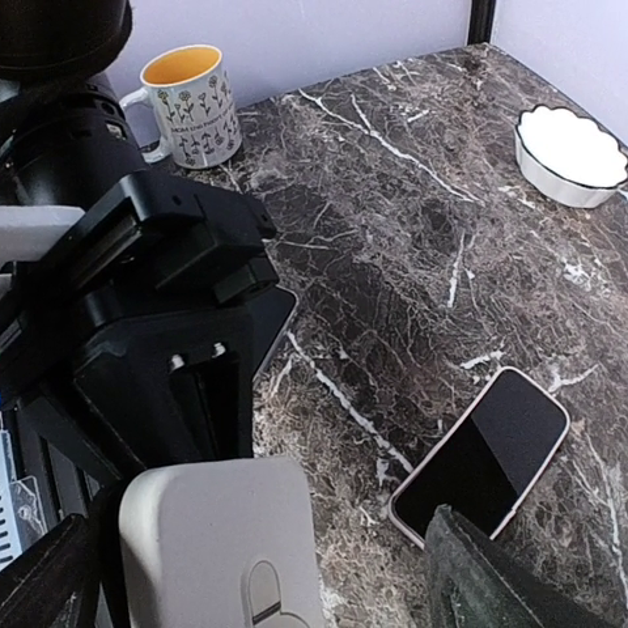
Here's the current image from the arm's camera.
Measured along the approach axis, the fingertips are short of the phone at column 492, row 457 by 14.7 cm.
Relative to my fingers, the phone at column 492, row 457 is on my right.
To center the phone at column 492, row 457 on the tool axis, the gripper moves 16.3 cm to the right and 12.4 cm down.
